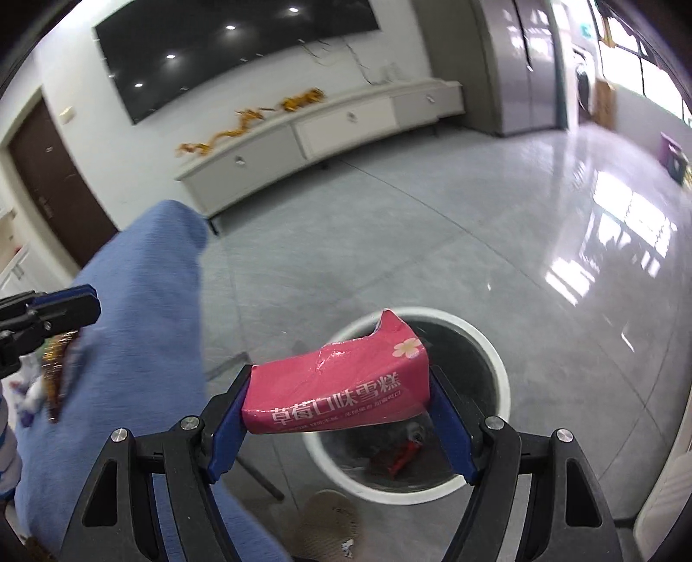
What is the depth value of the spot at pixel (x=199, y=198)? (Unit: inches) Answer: 44.6 in.
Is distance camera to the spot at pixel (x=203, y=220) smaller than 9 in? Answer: No.
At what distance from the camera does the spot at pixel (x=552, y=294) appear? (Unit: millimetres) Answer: 549 mm.
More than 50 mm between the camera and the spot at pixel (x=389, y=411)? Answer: Yes.
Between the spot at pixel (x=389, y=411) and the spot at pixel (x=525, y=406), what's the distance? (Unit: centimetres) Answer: 52.2 cm.
